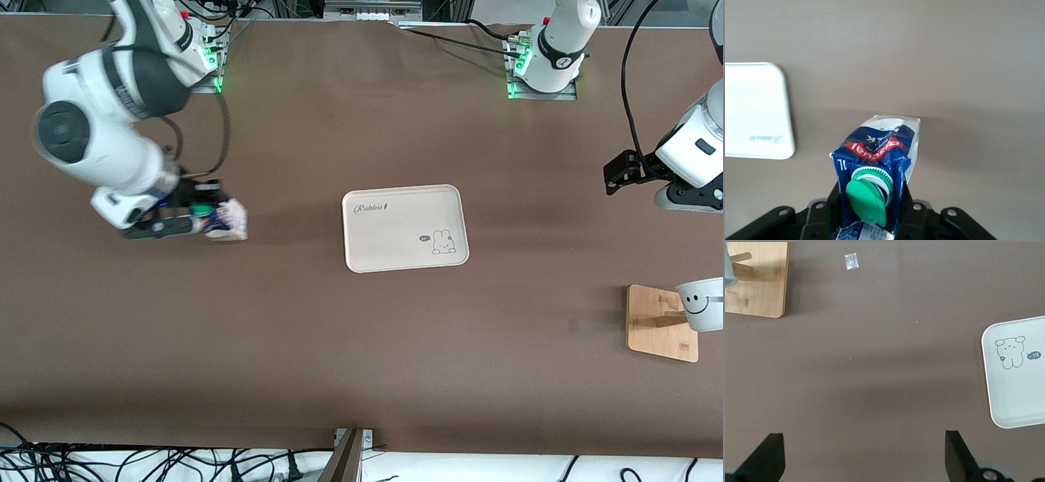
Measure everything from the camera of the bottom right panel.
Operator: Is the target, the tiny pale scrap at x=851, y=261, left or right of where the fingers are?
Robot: Left
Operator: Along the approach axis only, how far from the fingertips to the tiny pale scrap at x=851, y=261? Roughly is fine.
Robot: 38 cm
